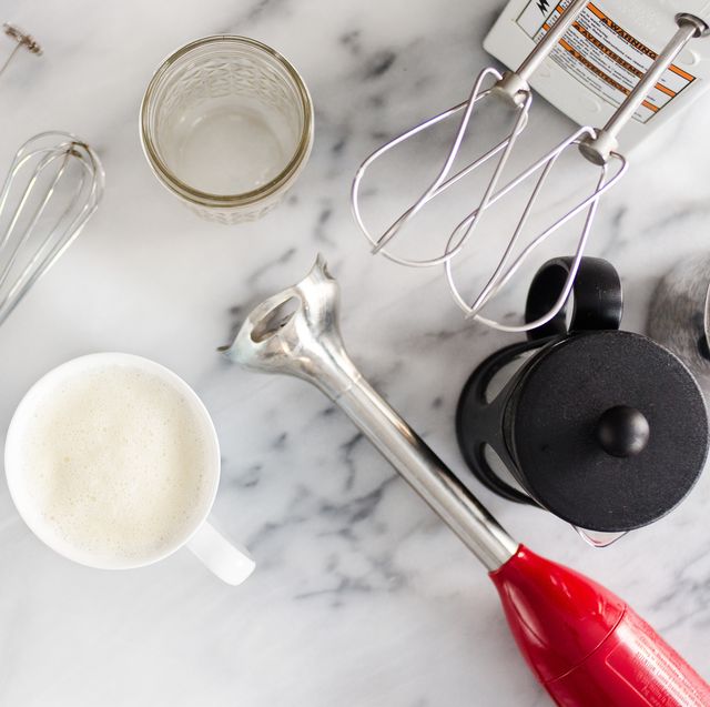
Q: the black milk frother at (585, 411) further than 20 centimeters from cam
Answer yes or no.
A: Yes.
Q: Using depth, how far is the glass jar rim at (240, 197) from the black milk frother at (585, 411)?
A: That's roughly 17.1 centimeters.
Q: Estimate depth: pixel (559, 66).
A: Maybe 56.6 centimeters.
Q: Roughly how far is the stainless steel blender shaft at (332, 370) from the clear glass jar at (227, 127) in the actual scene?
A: The distance is about 12.7 centimeters.
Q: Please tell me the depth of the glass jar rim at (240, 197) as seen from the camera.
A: 54.6 centimeters from the camera.
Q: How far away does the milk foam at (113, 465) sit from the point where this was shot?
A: I'd say 59.1 centimeters.
